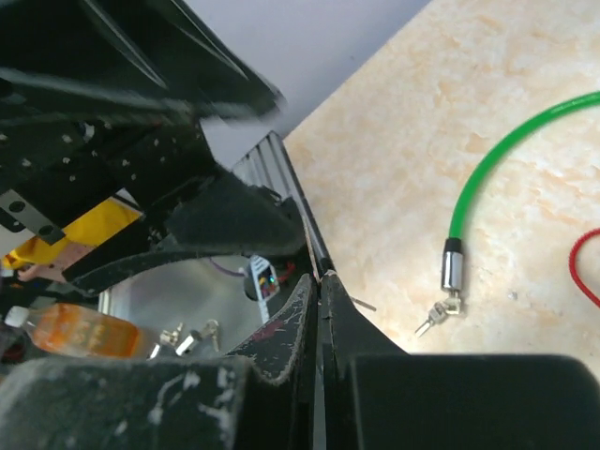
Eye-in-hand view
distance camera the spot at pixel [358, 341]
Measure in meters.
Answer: 0.084 m.
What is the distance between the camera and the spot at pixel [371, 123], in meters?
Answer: 0.639 m.
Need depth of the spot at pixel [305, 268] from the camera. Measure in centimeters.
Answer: 58.6 cm.
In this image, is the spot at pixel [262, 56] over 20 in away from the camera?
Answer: Yes.
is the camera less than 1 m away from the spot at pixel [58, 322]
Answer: Yes.
